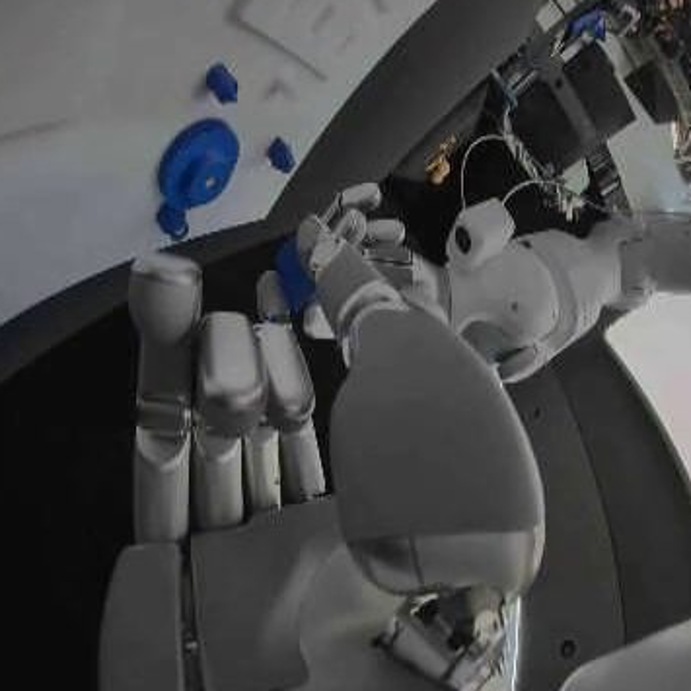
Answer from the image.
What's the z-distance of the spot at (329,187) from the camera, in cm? 43 centimetres
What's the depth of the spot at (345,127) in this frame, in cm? 29 centimetres
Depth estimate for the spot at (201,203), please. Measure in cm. 16 centimetres
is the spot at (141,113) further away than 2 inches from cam Yes
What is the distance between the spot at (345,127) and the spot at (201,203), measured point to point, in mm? 212 millimetres
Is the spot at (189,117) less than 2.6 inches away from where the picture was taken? No
